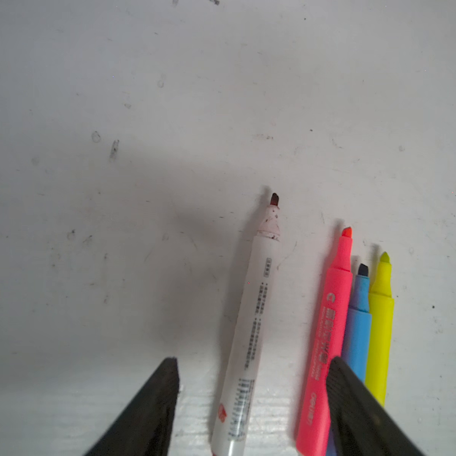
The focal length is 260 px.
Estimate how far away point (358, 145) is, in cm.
17.7
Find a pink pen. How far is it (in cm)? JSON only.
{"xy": [312, 437], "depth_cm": 13.5}
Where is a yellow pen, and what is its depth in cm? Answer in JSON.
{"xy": [380, 290], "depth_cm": 15.8}
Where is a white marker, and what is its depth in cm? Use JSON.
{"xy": [238, 387], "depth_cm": 12.9}
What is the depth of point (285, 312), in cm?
15.1
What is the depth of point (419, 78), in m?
0.201
